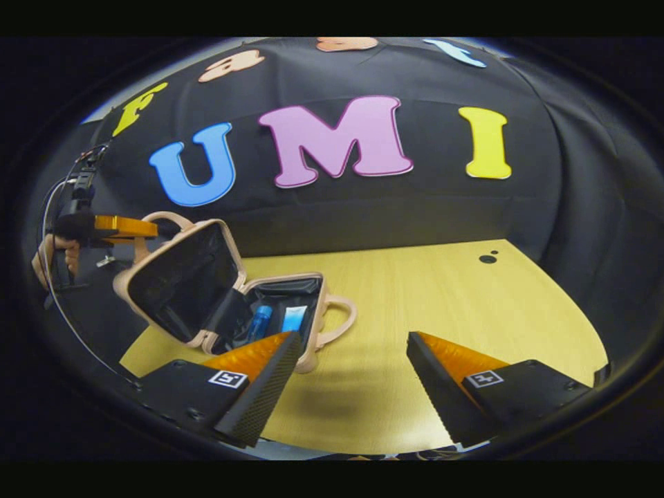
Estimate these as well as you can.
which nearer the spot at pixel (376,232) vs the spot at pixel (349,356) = spot at pixel (349,356)
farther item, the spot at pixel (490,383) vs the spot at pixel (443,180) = spot at pixel (443,180)
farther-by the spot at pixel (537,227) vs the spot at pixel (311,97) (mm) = 118
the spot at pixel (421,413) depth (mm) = 222
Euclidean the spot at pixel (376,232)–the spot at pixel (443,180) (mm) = 272
